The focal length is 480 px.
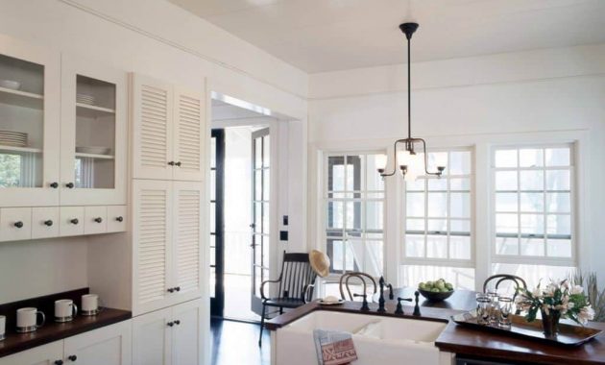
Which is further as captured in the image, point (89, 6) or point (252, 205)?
point (252, 205)

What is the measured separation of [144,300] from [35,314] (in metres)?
0.66

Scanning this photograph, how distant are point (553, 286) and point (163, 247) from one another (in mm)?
2346

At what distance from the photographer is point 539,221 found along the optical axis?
15.4 ft

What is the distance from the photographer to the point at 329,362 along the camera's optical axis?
2.37 metres

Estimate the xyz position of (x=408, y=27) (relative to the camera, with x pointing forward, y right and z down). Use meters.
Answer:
(3.85, 0.86, -1.25)

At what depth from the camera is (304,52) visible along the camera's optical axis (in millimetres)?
4688

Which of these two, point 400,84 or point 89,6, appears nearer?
point 89,6

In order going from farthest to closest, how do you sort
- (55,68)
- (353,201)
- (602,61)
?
(353,201)
(602,61)
(55,68)

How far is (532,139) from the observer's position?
4625 millimetres

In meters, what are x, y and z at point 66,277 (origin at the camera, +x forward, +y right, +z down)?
(2.93, -1.45, 0.58)

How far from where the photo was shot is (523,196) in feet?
15.6

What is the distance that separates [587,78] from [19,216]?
15.5 ft

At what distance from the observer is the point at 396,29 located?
13.2 feet

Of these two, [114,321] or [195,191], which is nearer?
[114,321]

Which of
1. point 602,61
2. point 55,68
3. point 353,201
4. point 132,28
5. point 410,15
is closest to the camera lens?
point 55,68

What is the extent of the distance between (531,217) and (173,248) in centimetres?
345

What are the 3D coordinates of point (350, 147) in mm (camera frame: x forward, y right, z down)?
(5359, 544, -393)

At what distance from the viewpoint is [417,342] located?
7.86ft

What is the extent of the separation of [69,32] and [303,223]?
3324mm

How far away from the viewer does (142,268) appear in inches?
119

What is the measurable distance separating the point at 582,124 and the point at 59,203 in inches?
174

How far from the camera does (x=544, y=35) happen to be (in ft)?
13.7
